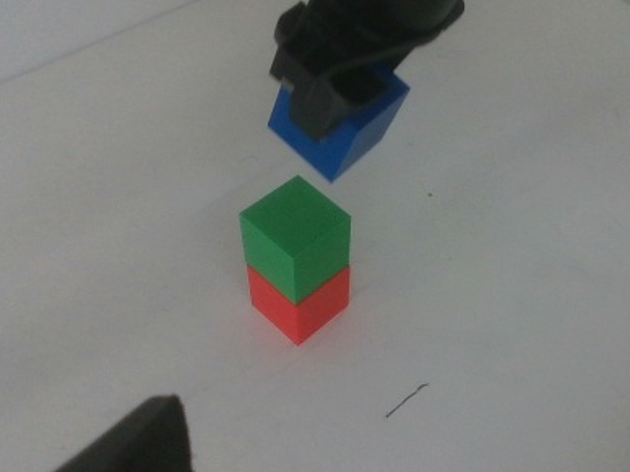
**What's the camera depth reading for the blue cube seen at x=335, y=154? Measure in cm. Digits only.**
38.4

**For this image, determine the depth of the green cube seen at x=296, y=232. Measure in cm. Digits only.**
45.8

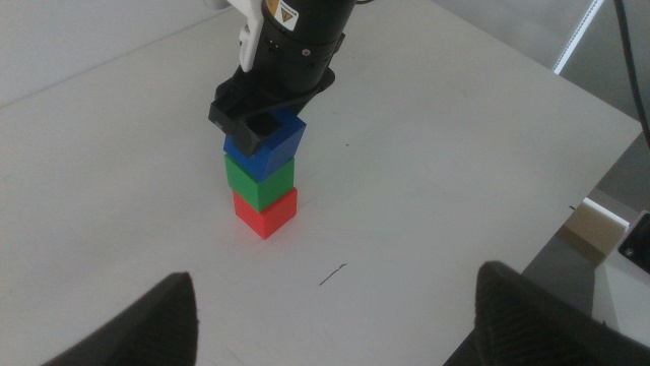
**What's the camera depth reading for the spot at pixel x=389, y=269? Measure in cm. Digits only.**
50.9

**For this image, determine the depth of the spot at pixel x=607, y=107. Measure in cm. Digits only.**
67.7

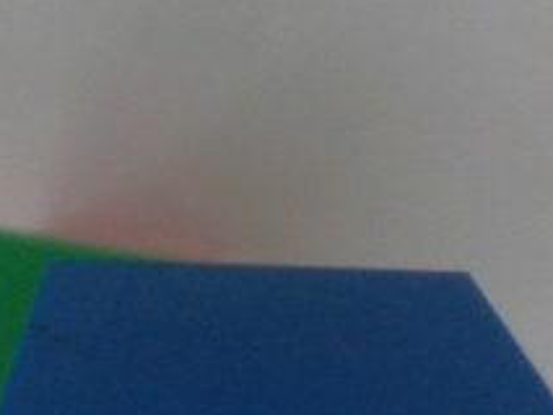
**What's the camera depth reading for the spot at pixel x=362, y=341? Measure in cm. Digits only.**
13.1

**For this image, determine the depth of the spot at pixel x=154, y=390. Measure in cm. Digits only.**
11.2

